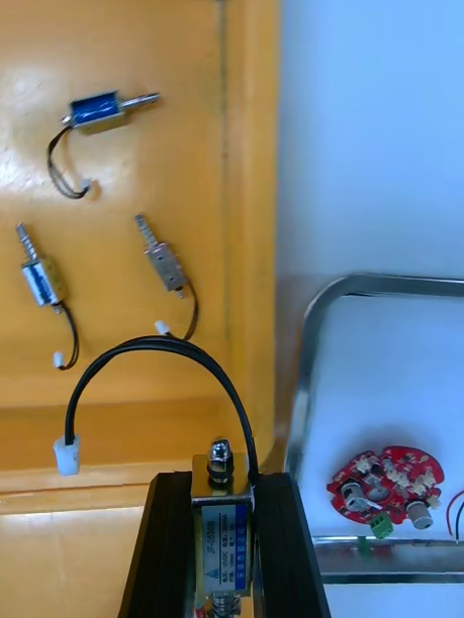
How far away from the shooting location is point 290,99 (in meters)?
0.25

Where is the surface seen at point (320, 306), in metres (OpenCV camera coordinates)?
(0.058, -0.002, 0.261)

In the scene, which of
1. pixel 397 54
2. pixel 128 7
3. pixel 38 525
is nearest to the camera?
pixel 128 7

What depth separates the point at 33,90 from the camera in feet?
0.76

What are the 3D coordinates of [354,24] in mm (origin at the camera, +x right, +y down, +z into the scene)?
(76, -176, 239)

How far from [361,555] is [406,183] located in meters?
0.31

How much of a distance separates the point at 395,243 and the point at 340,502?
21.4 centimetres

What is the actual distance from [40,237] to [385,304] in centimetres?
24.4

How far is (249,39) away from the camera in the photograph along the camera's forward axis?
0.602 ft

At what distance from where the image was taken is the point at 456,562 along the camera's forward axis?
345mm

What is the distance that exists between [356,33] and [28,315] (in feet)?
0.92

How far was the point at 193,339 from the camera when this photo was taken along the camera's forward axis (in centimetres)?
28.6

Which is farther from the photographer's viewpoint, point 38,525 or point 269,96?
point 38,525

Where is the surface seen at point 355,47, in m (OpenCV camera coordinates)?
(0.077, -0.164, 0.243)

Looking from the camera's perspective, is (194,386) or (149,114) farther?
(194,386)

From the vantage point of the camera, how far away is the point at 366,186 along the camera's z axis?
0.881 ft

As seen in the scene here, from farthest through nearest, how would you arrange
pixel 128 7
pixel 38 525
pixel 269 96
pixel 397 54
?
pixel 38 525
pixel 397 54
pixel 128 7
pixel 269 96

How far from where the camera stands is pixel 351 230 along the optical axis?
276mm

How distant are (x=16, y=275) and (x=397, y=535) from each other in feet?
1.23

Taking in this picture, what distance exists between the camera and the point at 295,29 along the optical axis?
0.24 metres

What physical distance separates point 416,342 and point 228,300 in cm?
14.7

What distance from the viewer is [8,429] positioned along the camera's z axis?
0.888 feet

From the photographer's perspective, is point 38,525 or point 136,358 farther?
point 38,525
